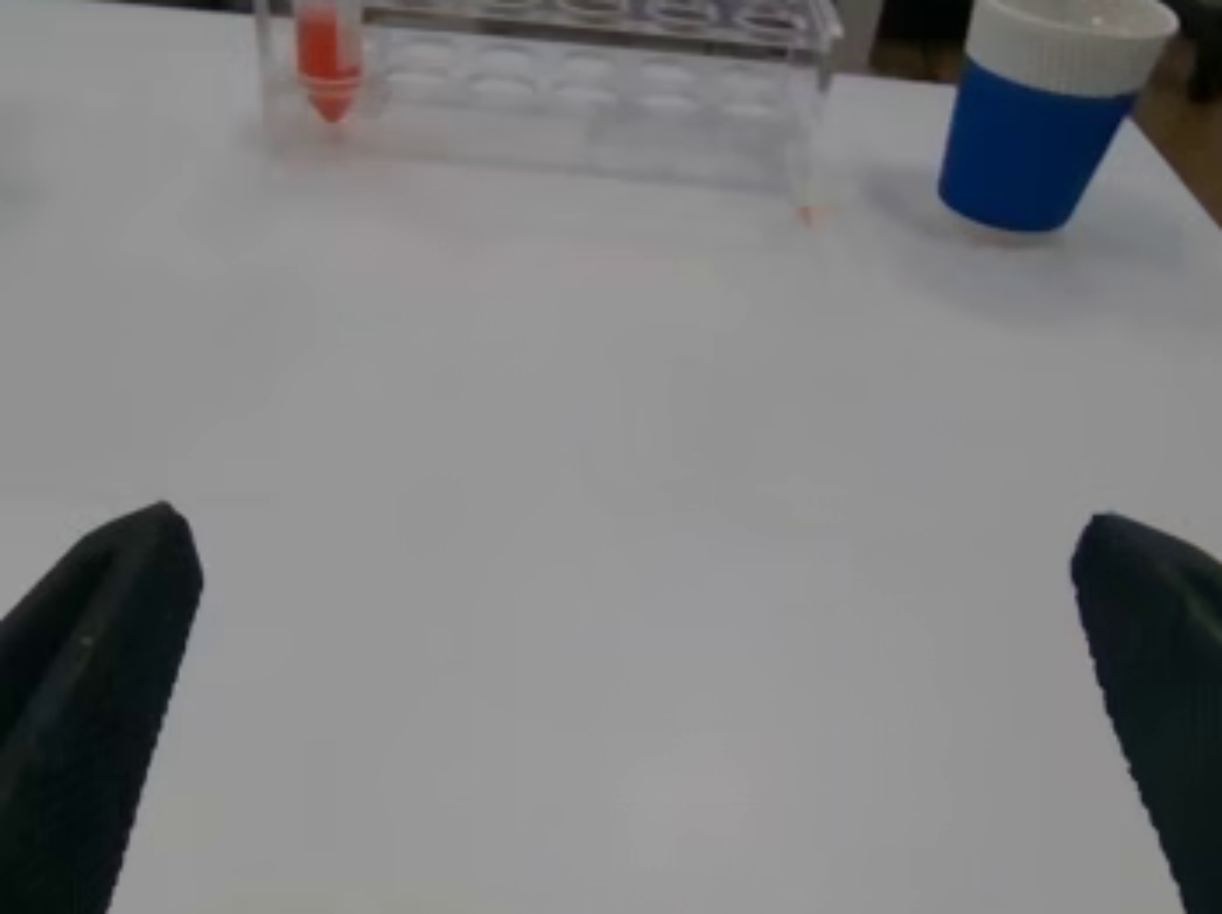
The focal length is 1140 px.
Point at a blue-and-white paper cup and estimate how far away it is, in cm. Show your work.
Location: (1069, 36)
Endpoints: (960, 87), (1125, 118)
Apparent size = sqrt((1125 - 960)^2 + (118 - 87)^2) = 168 px
Actual size ≈ 6.6 cm
Distance = focal length * actual size / apparent size = 1140 * 6.6 / 168 = 44.8 cm
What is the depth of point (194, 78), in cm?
55.5
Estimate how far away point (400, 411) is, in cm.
37.6
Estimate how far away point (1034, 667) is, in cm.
31.6
